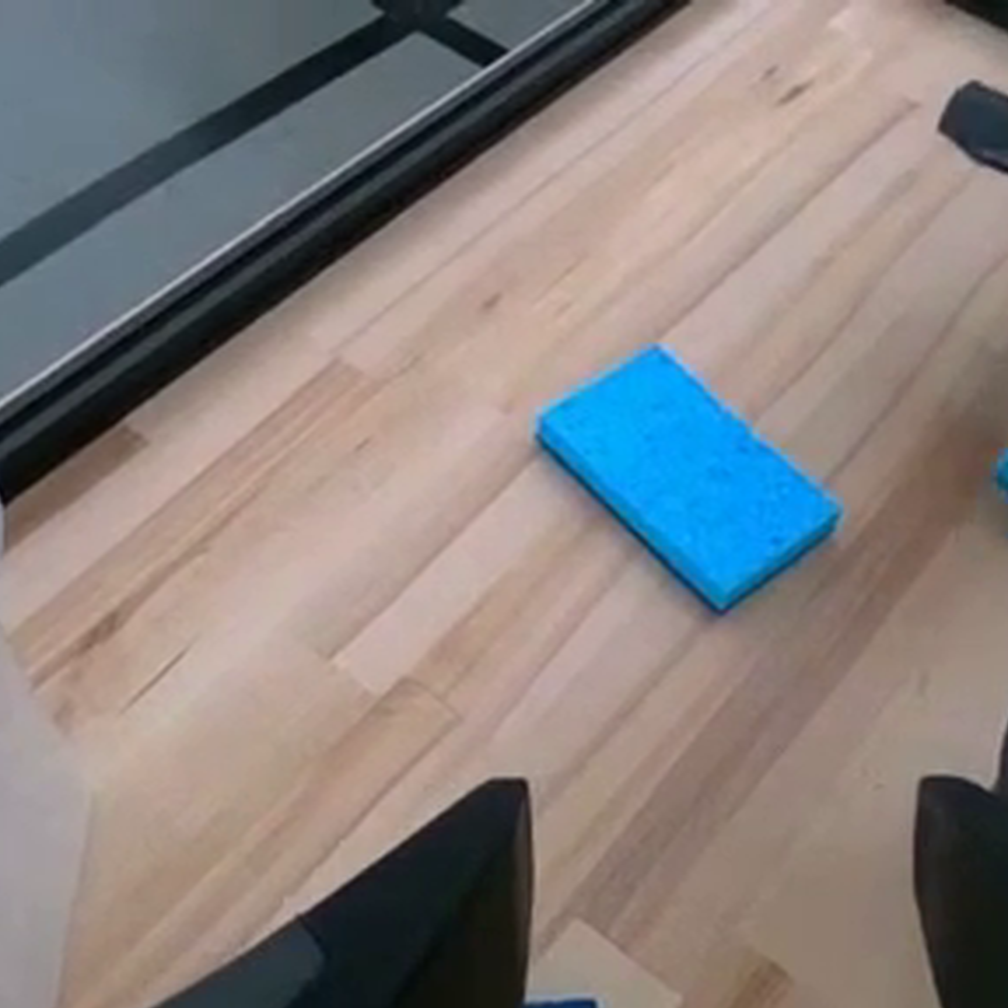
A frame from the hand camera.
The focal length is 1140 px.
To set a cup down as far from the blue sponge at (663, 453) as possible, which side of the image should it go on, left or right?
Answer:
Left.
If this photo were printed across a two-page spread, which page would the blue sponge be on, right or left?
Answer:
Right.
